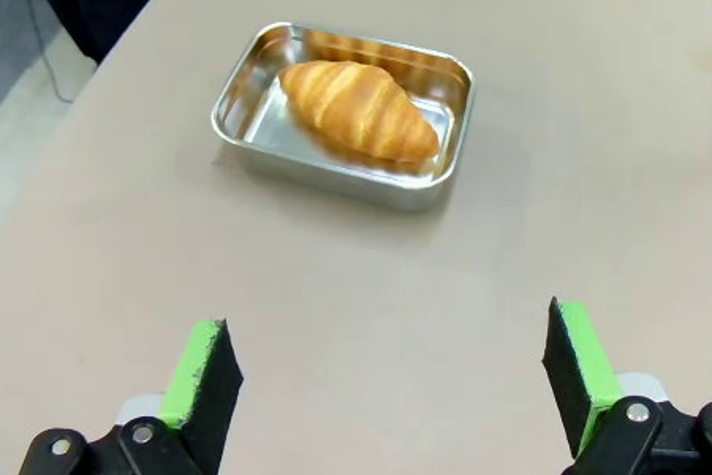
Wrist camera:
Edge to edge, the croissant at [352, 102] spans 0.07 m.
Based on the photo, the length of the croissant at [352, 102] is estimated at 0.14 m.
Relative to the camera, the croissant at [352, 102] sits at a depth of 0.44 m.
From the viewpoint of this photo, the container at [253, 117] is 0.47 m away.
